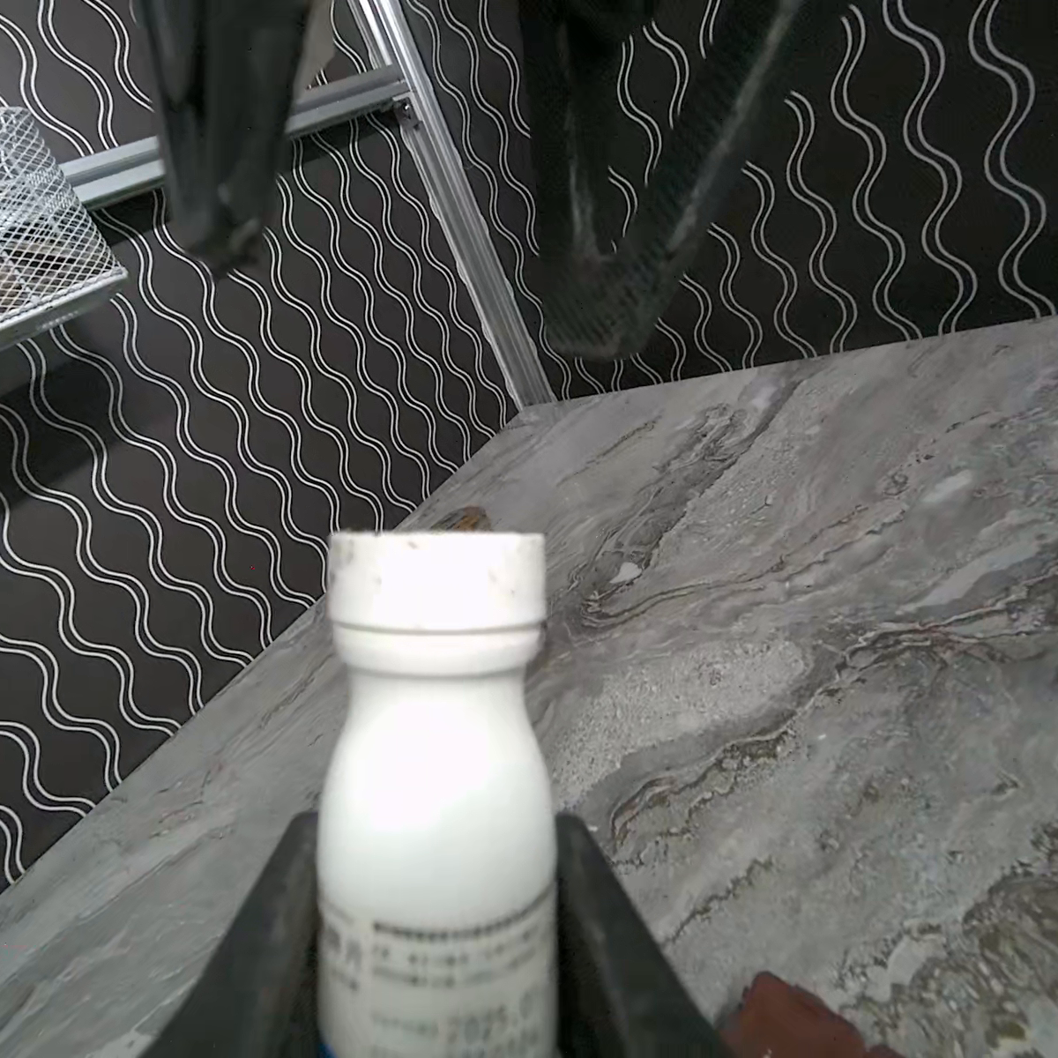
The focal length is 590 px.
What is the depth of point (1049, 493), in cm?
29.3
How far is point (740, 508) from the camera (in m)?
0.396
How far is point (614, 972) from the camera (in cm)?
6.7
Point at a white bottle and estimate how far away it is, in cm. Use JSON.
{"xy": [438, 799], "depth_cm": 7.2}
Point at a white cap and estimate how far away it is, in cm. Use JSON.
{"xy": [409, 582], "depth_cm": 7.3}
